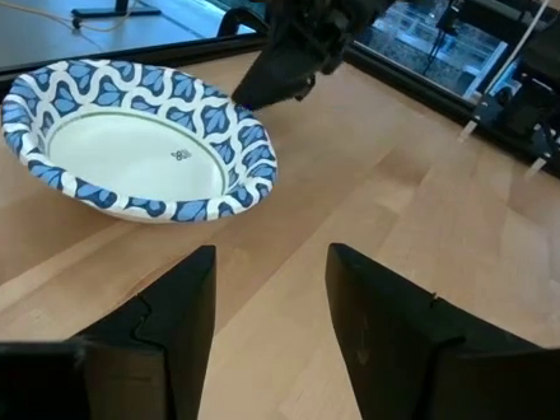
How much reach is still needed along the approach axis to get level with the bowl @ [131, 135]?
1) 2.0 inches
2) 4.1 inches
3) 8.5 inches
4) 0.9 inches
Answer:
3) 8.5 inches
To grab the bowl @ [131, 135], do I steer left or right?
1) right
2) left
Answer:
2) left
